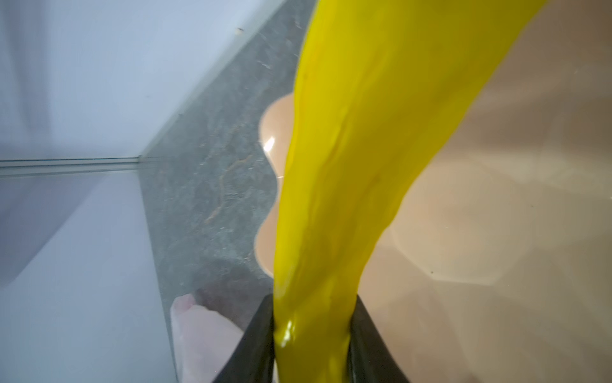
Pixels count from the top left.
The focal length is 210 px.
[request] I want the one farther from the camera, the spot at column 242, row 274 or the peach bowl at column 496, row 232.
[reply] That would be the spot at column 242, row 274.
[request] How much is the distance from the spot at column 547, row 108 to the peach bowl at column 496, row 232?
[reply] 6.4cm
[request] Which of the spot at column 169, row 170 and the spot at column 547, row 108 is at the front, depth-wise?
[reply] That's the spot at column 547, row 108.
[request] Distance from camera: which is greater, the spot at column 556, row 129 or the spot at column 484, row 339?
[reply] Probably the spot at column 484, row 339.
